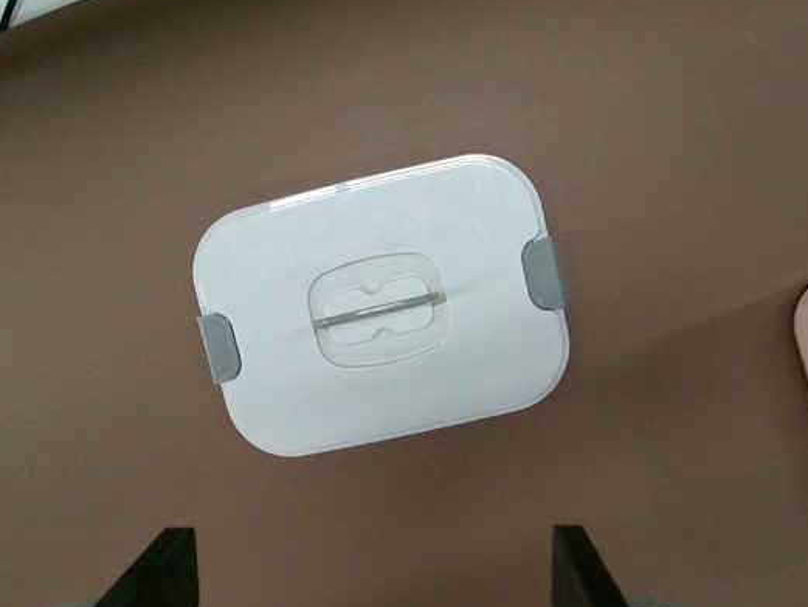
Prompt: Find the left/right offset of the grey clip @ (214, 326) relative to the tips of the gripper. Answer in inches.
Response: left: 6.9 inches

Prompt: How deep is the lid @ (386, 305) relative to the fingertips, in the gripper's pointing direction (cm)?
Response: 38.4 centimeters

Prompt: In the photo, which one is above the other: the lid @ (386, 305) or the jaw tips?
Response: the lid @ (386, 305)

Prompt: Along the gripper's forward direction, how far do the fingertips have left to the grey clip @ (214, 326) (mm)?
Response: 393 millimeters

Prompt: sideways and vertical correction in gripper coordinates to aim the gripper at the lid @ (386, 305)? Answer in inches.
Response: left: 0.6 inches, up: 1.3 inches

